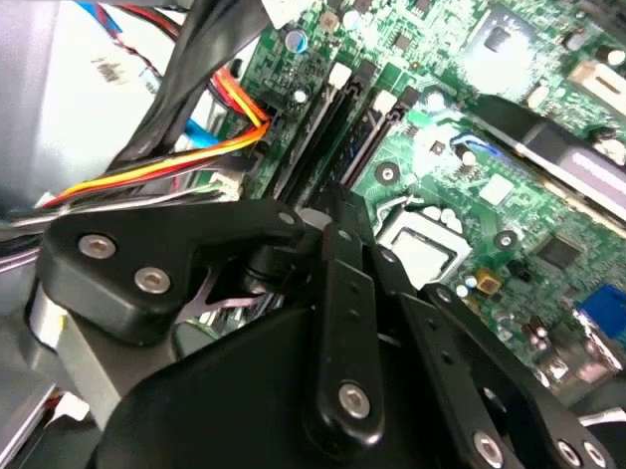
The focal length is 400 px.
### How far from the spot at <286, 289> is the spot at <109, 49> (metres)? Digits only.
0.100

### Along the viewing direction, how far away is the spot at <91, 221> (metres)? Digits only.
0.079

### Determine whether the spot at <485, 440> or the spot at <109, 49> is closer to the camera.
spot at <485, 440>

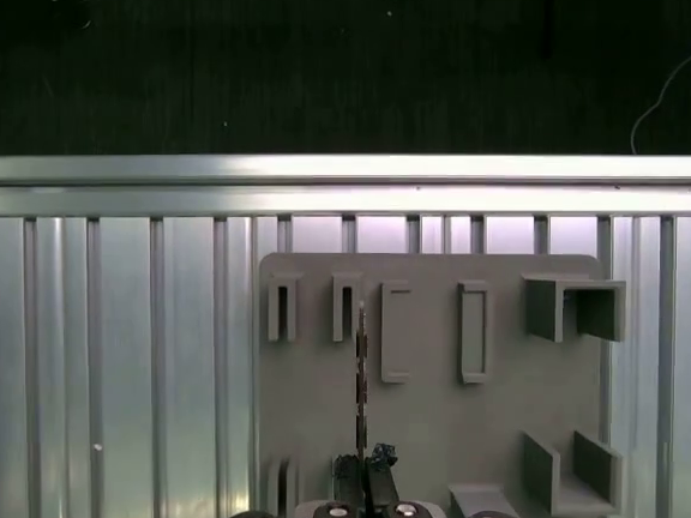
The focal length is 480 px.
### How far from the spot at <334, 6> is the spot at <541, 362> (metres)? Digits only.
1.062

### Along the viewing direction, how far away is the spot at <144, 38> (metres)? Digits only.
1.092

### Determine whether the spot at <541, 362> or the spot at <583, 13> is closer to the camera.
spot at <541, 362>

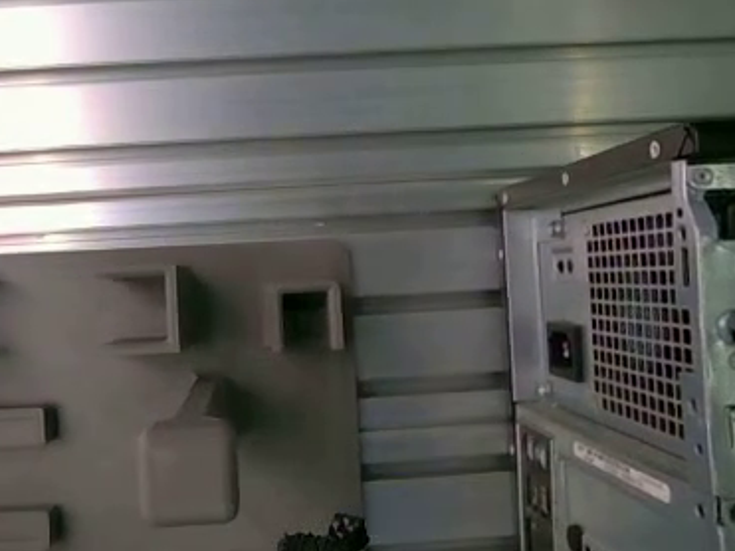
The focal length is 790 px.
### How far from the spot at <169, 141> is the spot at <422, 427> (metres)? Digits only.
0.184

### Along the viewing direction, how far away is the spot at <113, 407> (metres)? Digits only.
0.357

